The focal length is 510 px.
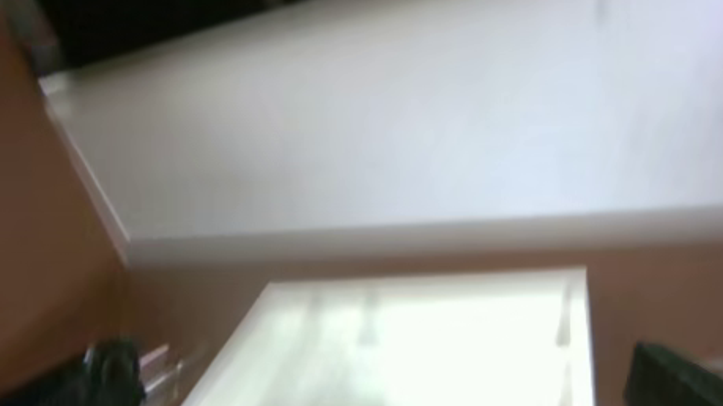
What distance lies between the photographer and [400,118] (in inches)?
31.07

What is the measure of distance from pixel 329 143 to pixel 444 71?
0.23 meters

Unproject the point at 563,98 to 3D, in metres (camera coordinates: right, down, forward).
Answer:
(0.279, -0.145, 0.688)

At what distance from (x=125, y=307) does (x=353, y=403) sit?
0.55 metres

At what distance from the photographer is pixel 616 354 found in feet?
1.75

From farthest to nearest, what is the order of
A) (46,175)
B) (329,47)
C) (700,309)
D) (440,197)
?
1. (46,175)
2. (440,197)
3. (329,47)
4. (700,309)

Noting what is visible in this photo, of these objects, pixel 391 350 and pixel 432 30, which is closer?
pixel 391 350

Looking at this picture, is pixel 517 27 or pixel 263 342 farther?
pixel 263 342

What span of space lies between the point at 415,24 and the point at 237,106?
349mm

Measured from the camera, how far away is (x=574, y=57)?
65.6 centimetres

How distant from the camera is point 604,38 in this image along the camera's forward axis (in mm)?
632

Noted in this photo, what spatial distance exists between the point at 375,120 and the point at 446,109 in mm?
117

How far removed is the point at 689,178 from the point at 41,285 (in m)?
1.17

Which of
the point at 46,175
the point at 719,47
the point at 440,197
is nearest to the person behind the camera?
the point at 719,47

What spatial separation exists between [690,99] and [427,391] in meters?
0.49

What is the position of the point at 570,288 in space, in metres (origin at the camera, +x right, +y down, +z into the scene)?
(0.238, 0.097, 0.575)

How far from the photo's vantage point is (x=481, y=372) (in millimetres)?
572

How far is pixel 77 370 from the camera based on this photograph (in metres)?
0.08

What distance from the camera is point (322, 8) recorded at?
74.3 cm

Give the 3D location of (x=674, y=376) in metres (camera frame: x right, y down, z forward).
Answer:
(0.049, 0.027, 0.079)

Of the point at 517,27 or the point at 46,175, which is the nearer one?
the point at 517,27

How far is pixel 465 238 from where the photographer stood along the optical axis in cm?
80.6

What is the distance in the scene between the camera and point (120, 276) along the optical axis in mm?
1064
